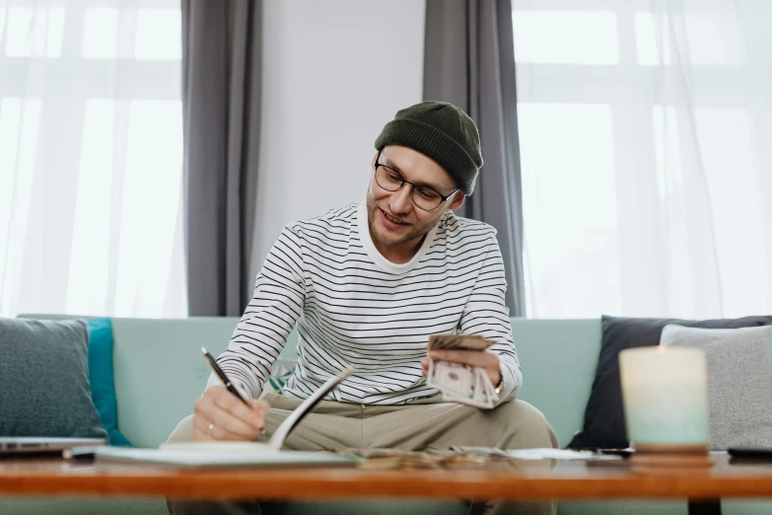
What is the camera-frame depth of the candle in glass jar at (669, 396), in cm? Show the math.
Edge pixels: (664, 347), (664, 445)
Actual span across the line of sight: about 11.3 cm
Span in the image = 445 - 347 = 98 px
Focal length: about 720 px
Depth = focal length * actual span / span in the image = 720 * 11.3 / 98 = 83.0 cm
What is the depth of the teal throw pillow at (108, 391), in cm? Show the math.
Edge pixels: (94, 318), (115, 445)
Actual span across the line of sight: about 39.3 cm
Span in the image = sqrt((115 - 94)^2 + (445 - 318)^2) = 129 px
Depth = focal length * actual span / span in the image = 720 * 39.3 / 129 = 219.3 cm
